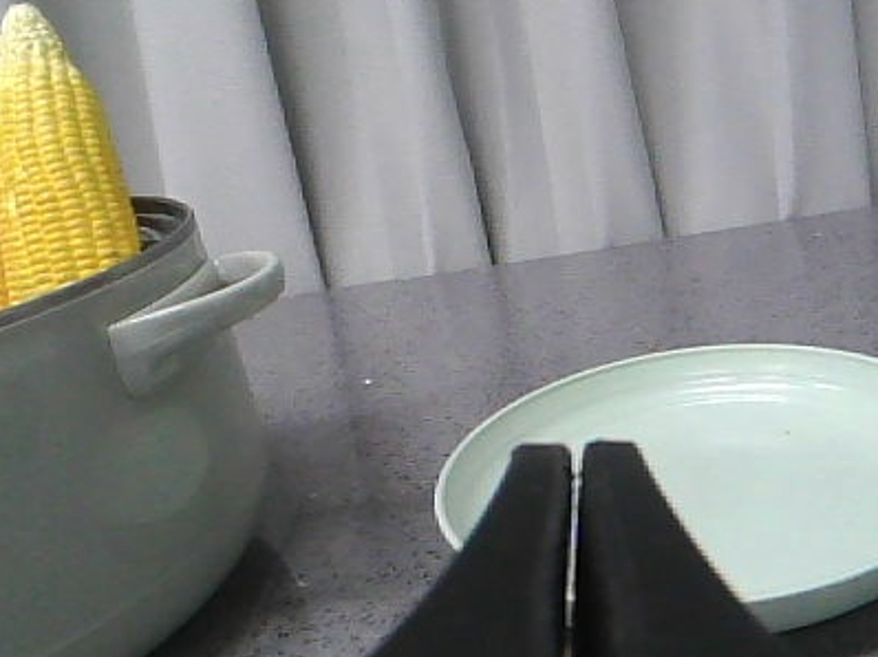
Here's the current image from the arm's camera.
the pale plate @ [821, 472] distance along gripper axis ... 25.4 cm
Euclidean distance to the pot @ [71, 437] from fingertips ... 25.5 cm
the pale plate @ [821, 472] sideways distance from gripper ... 9.5 cm to the right
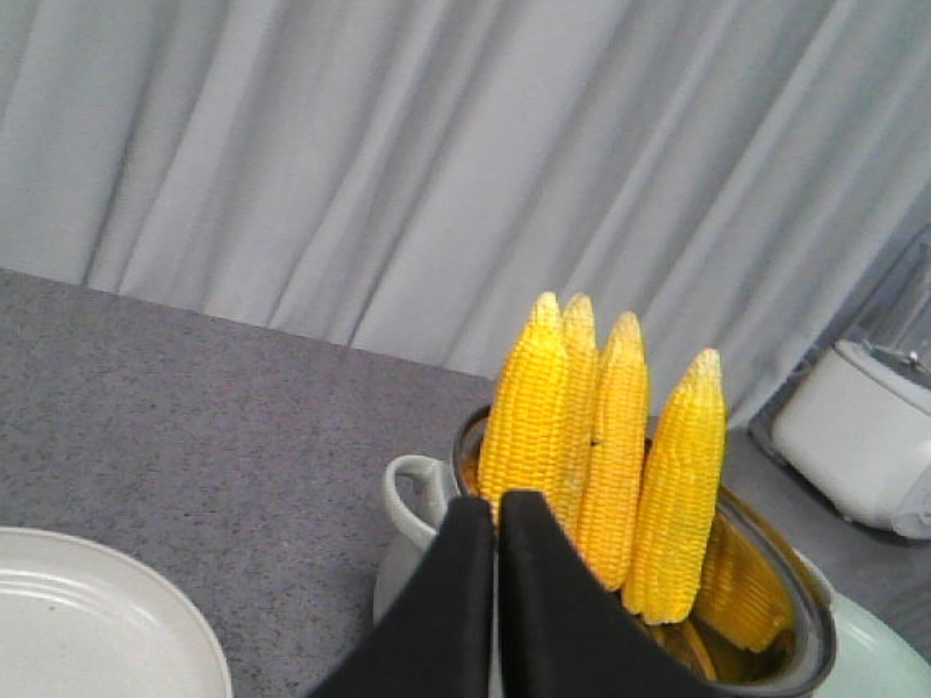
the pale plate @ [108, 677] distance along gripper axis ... 20.1 cm
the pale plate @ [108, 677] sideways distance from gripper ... 17.7 cm to the left
